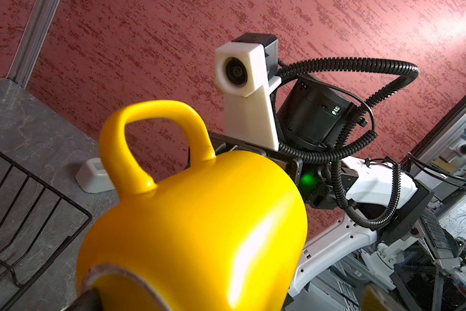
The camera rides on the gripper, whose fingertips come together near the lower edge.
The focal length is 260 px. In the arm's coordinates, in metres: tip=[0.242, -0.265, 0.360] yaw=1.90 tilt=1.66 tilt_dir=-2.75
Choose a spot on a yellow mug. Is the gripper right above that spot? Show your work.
Yellow mug: pixel (188, 258)
Where the gripper would land: (231, 300)
Offset right in the image ≈ -0.024 m
Offset up in the image ≈ -0.006 m (as if seen from straight overhead; perspective puts the point's pixel above the landing spot)
Image right, in the arm's axes = (cos(yaw), sin(yaw)) = (cos(1.90), sin(1.90)) = (-0.323, 0.946)
Image up, in the arm's axes = (-sin(yaw), cos(yaw)) = (-0.946, -0.323)
Move = offset right × image right + offset up × image up = -0.024 × (-0.323, 0.946) + (-0.006) × (-0.946, -0.323) = (0.013, -0.021) m
Target = tip + move = (0.242, -0.265) + (0.013, -0.021) = (0.255, -0.286) m
Distance to move = √(0.013² + (-0.021)²) = 0.025 m
Lined up (within 0.02 m)? 0.025 ≥ 0.02, so no
